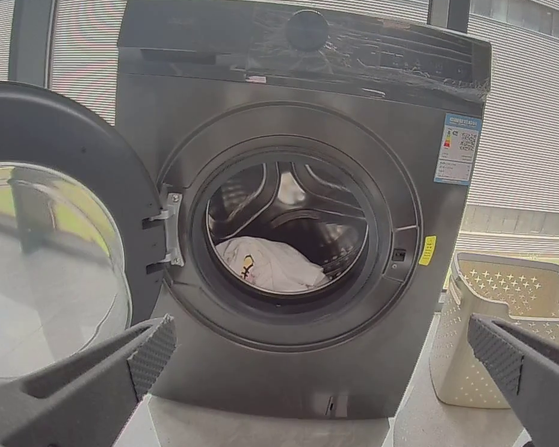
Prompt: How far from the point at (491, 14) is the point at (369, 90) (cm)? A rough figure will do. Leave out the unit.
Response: 80

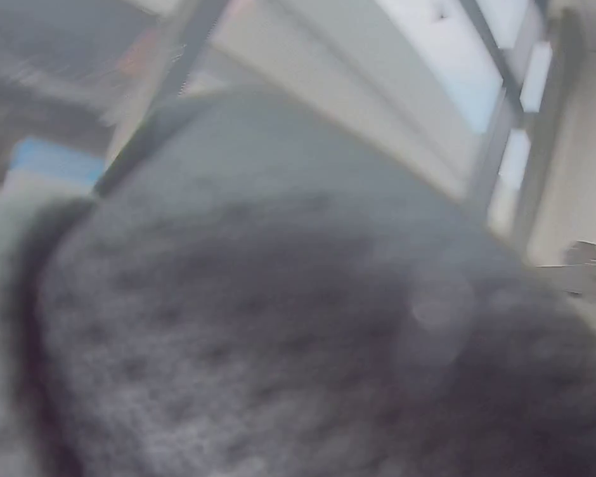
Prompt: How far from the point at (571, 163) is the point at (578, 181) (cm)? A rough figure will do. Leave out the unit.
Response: 15

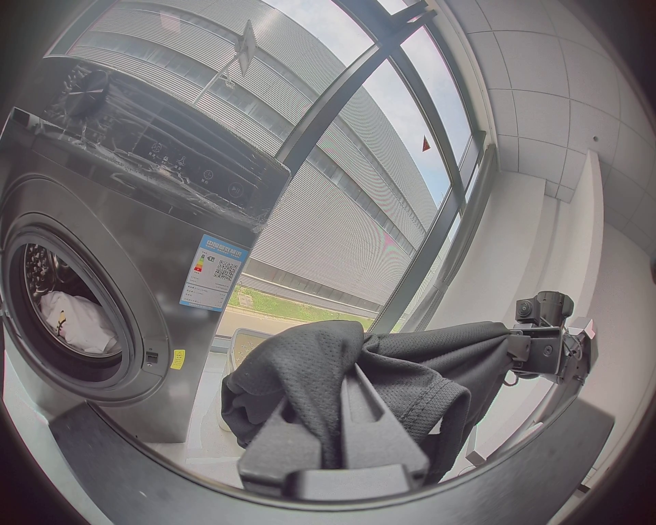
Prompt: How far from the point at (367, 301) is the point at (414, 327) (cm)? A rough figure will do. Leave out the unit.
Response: 81

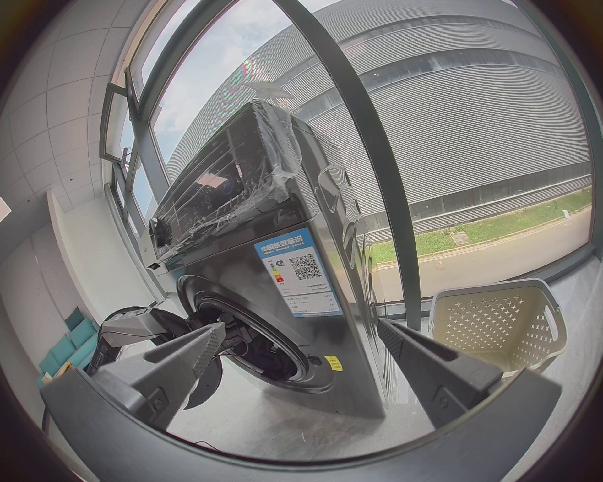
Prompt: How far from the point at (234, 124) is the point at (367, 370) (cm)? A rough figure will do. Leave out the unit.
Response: 37

